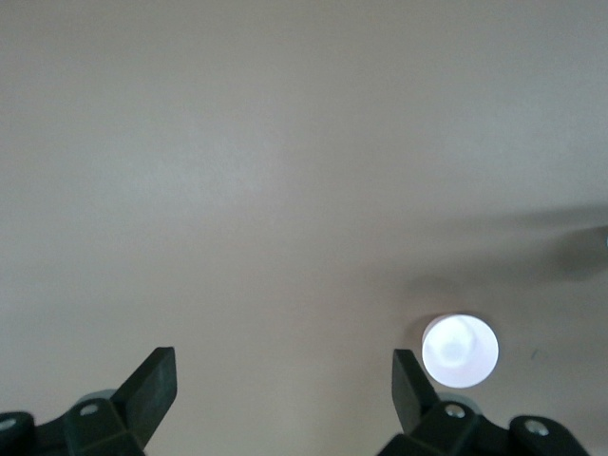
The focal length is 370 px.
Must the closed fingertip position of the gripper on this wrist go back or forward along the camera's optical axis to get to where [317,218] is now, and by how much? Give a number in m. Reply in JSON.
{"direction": "forward", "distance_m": 0.444}

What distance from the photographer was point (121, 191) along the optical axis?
2.026 ft

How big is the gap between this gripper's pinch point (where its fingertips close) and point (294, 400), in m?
0.534

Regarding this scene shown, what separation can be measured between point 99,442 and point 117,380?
2.216ft

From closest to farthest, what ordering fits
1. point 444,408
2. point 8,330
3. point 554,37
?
point 444,408 → point 554,37 → point 8,330

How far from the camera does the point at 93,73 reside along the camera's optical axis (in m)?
0.598

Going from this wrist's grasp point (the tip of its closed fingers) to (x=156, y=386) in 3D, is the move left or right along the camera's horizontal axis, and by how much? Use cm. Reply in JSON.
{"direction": "left", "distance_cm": 4.4}

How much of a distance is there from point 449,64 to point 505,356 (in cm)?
49.0

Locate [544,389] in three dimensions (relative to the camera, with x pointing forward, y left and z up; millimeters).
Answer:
(622, -406, -269)

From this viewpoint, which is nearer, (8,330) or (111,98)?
(111,98)

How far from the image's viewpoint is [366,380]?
0.635 meters

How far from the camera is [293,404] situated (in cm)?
64.5

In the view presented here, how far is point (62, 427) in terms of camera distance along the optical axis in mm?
104

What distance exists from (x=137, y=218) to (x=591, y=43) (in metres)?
0.771

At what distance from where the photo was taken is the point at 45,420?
67.1cm

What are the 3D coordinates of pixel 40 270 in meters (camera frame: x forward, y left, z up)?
(0.640, 0.468, -0.067)

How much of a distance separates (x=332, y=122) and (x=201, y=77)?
22.3 centimetres

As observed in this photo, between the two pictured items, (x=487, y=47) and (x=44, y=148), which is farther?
(x=44, y=148)

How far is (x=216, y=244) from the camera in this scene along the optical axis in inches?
24.43

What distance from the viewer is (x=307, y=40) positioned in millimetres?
577

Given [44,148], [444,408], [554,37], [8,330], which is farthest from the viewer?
[8,330]

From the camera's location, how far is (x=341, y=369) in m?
0.635

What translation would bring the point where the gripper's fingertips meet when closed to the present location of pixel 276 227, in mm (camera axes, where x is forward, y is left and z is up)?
(448, 39, 70)

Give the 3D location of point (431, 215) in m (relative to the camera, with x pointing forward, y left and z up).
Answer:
(0.599, -0.203, 0.028)

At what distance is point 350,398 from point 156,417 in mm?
572

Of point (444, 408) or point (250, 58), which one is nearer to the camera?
point (444, 408)

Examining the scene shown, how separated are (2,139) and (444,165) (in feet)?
2.417
